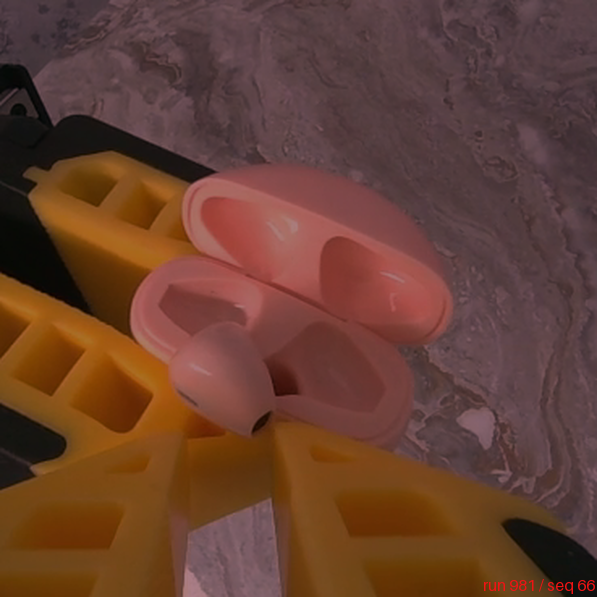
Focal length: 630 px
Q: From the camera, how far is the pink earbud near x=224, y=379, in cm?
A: Estimated at 8.7 centimeters.
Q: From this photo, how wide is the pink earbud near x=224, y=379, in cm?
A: Somewhere near 1.2 centimeters.
